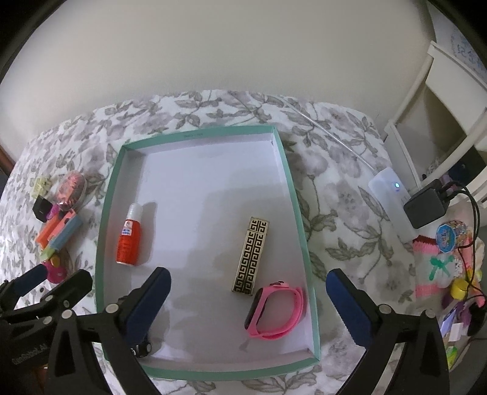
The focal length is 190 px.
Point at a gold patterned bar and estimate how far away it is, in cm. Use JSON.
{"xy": [257, 228], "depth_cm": 19.3}
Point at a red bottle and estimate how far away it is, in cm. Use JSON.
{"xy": [127, 249], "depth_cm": 17.4}
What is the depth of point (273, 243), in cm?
20.3
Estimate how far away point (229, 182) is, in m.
0.232
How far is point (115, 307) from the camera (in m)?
0.062
